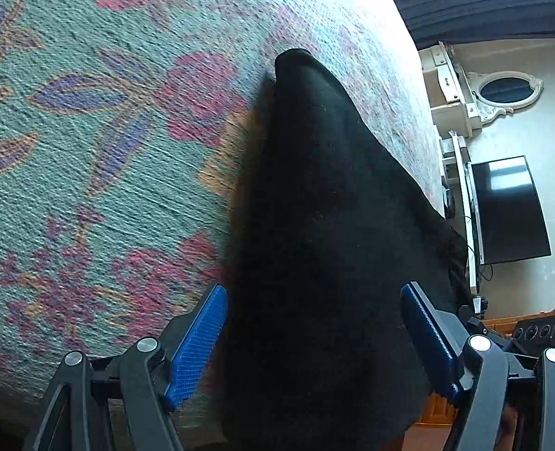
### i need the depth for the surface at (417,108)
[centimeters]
70.1 cm.

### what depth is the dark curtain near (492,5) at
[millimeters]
1553 mm.

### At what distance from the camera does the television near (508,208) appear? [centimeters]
135.5 cm.

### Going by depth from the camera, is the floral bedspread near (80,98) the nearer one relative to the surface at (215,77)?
Yes.

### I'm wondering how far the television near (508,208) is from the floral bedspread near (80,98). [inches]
78.3 in.

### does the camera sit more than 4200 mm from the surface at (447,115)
No.

